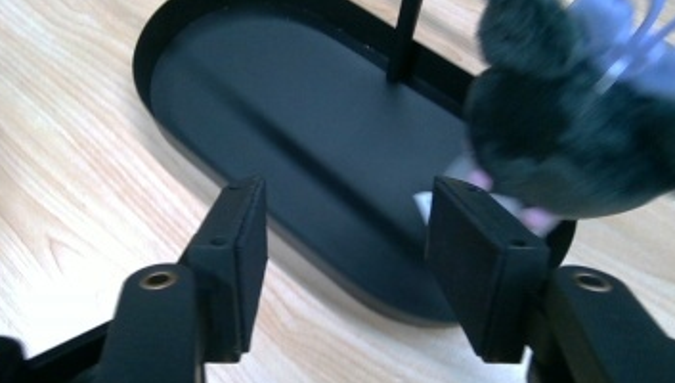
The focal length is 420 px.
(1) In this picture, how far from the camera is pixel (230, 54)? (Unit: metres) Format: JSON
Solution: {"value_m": 0.304}
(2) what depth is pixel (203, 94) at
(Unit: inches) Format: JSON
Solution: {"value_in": 11.3}
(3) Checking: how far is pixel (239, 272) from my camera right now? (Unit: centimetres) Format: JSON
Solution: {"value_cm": 7.5}
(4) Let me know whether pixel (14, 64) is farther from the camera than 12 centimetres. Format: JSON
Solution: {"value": true}
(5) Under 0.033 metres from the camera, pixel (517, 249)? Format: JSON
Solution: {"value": false}
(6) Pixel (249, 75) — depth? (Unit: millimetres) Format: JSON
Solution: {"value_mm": 296}
